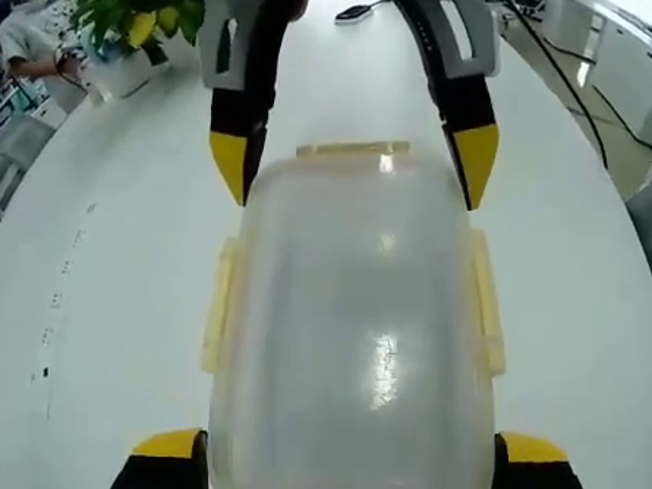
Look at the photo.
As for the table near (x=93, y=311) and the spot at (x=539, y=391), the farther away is the table near (x=93, y=311).
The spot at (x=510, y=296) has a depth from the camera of 6.9 in.
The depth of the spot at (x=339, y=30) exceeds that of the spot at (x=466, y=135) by 14.7 in.
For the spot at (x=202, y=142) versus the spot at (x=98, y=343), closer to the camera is the spot at (x=98, y=343).
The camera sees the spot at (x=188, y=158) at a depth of 12.5 in.
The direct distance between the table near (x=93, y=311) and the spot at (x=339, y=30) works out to 22.8 in.
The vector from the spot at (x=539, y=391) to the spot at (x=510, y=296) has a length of 2.6 in.
